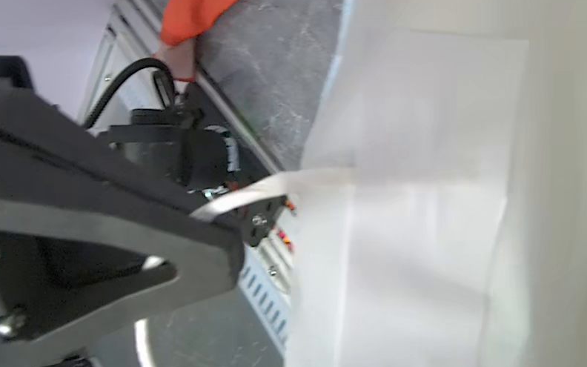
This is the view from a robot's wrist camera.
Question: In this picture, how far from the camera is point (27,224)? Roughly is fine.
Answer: 12 cm

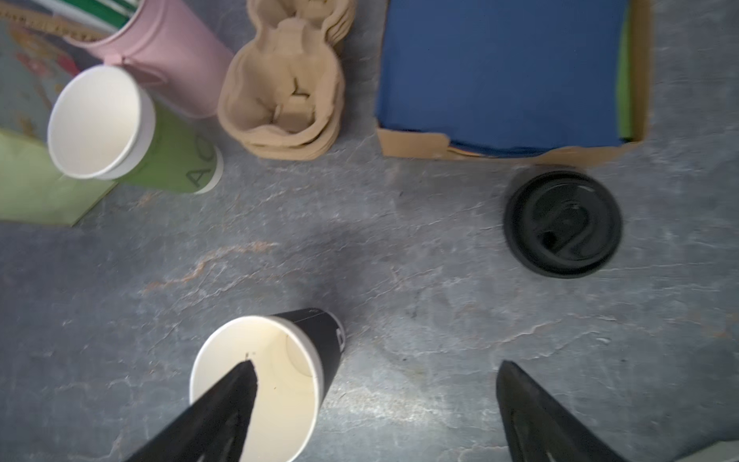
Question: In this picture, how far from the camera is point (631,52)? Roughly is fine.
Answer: 21 cm

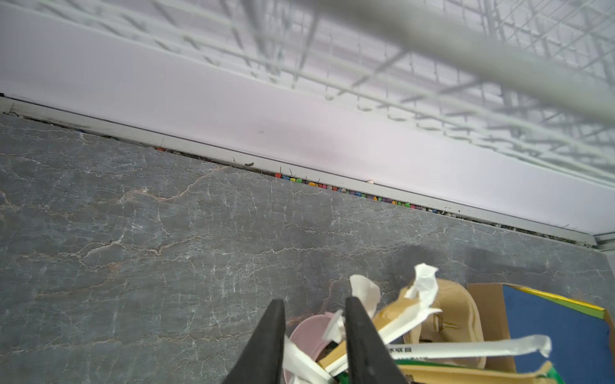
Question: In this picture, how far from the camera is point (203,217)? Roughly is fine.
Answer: 30 cm

